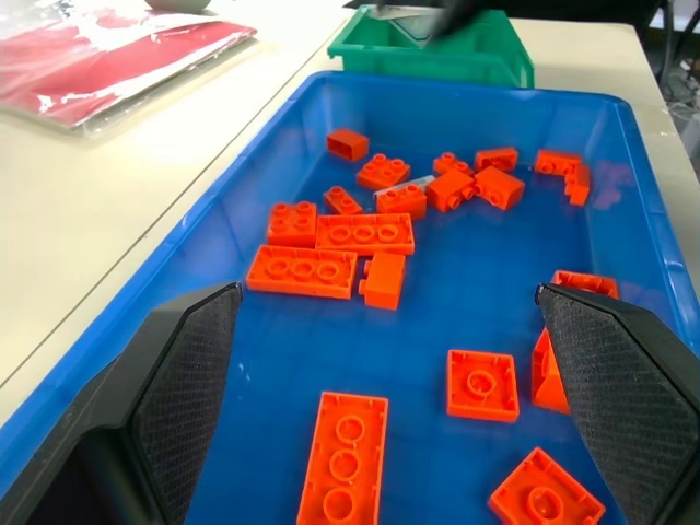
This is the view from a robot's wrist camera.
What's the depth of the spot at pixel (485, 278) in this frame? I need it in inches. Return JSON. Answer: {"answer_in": 9.8}
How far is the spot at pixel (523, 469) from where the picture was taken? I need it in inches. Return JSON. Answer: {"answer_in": 6.6}
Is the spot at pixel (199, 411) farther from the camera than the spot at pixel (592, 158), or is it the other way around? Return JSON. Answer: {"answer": "spot at pixel (592, 158)"}
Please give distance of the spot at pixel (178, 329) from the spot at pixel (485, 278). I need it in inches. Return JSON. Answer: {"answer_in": 8.2}
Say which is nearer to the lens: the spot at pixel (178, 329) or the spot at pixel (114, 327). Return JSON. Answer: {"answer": "spot at pixel (178, 329)"}
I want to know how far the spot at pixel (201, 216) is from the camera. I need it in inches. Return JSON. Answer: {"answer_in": 8.4}
